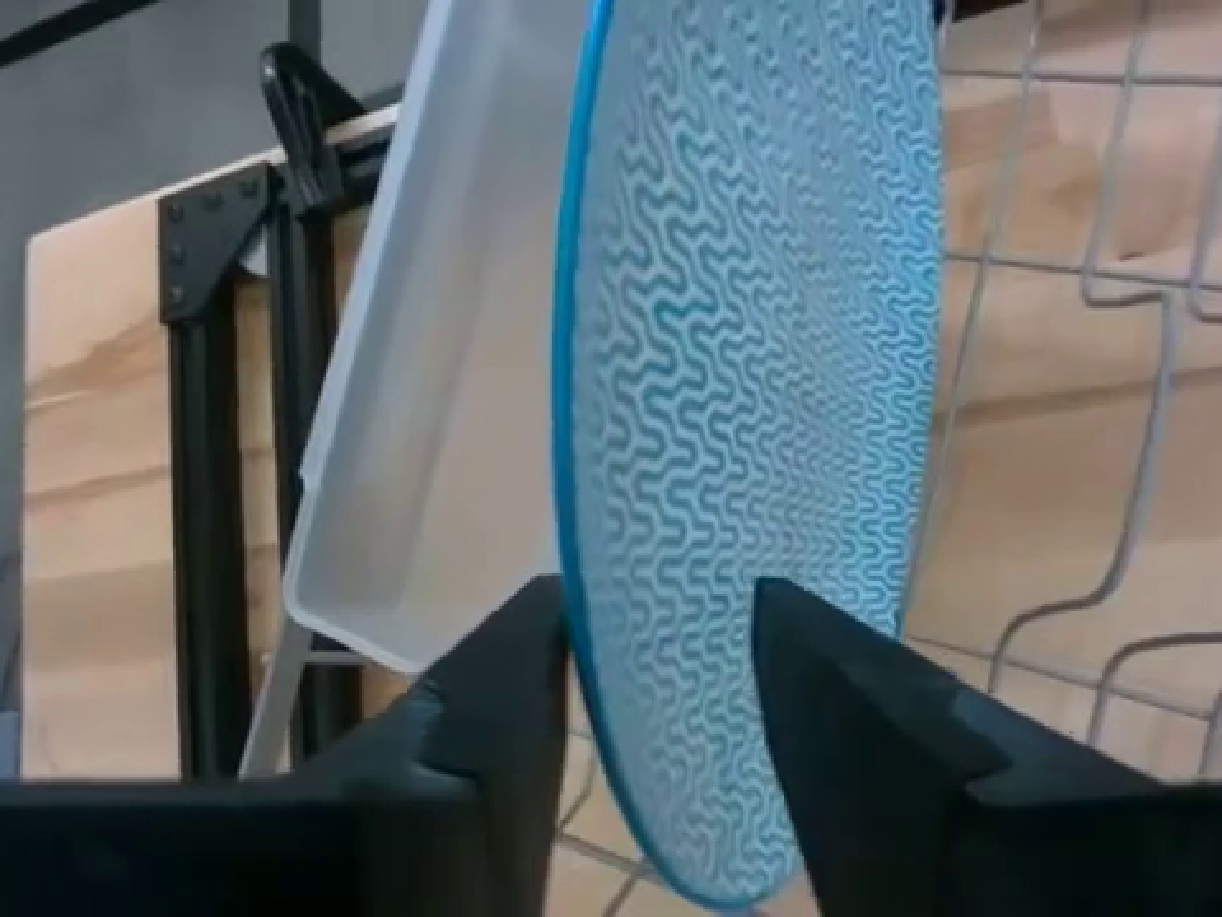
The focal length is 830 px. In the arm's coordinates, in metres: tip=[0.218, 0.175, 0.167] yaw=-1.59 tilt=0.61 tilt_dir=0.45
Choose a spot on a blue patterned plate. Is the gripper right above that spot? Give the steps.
Blue patterned plate: pixel (678, 276)
Going straight down, the gripper lands at: (664, 610)
Gap right in the image ≈ 0.006 m
Gap up in the image ≈ 0.039 m
Image right, in the arm's axes = (cos(yaw), sin(yaw)) = (cos(-1.59), sin(-1.59)) = (-0.019, -1.000)
Image up, in the arm's axes = (-sin(yaw), cos(yaw)) = (1.000, -0.019)
Move = gap right × image right + gap up × image up = 0.006 × (-0.019, -1.000) + 0.039 × (1.000, -0.019) = (0.039, -0.007) m
New position = tip + move = (0.218, 0.175) + (0.039, -0.007) = (0.257, 0.168) m
Length of the move = √(0.039² + (-0.007)²) = 0.040 m
Lined up (within 0.02 m)? 0.040 ≥ 0.02, so no
